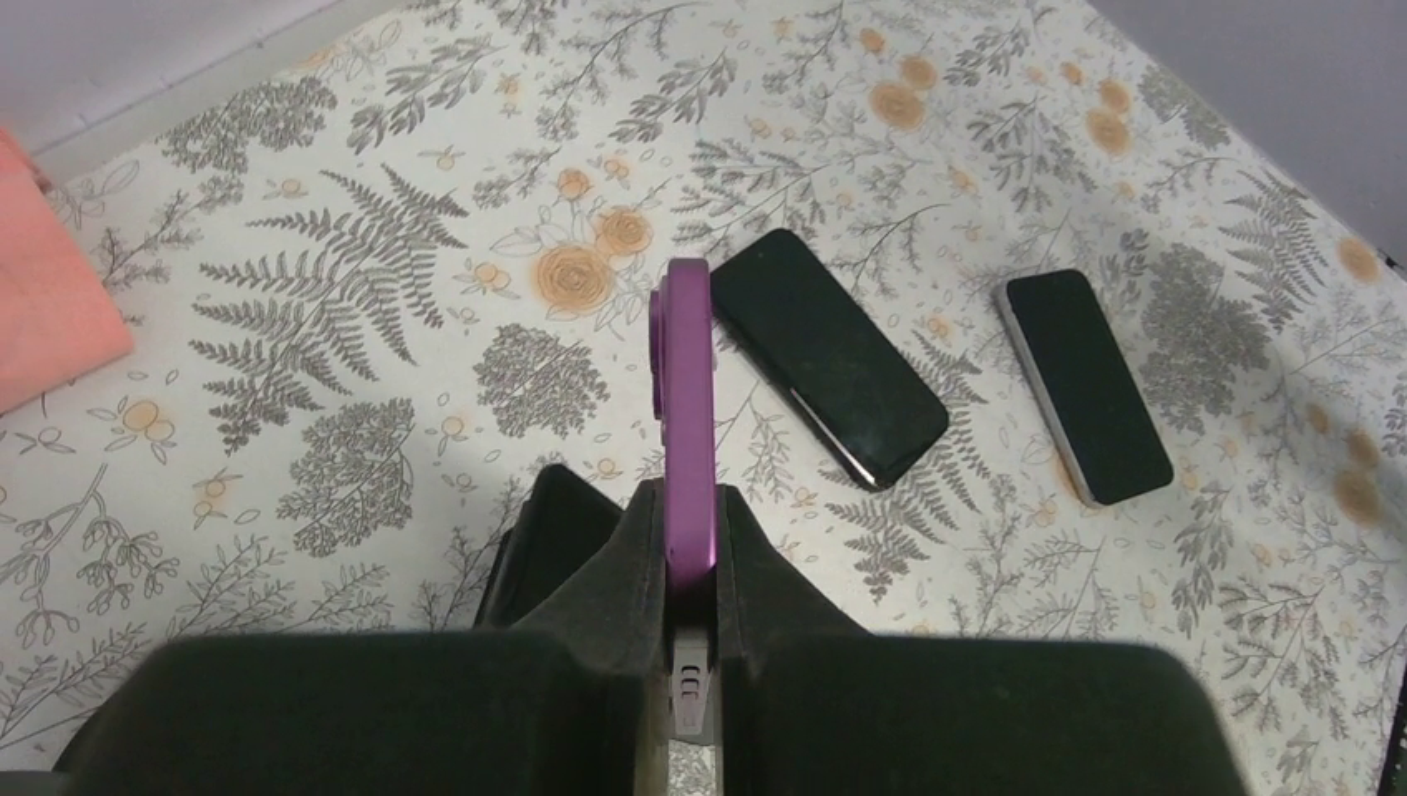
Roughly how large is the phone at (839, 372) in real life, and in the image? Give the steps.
True span ≈ 14.6 cm
Edges: (737, 255), (915, 460)
Span in pixels = √((915 - 737)² + (460 - 255)²) = 271 px
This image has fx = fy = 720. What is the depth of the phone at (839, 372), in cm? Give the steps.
Depth = focal length × true span / span in pixels = 720 × 14.6 / 271 = 38.8 cm
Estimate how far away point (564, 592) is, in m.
0.09
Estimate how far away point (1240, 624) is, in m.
0.41
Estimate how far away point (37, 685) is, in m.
0.25
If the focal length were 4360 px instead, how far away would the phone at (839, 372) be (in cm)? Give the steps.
Depth = focal length × true span / span in pixels = 4360 × 14.6 / 271 = 234.9 cm
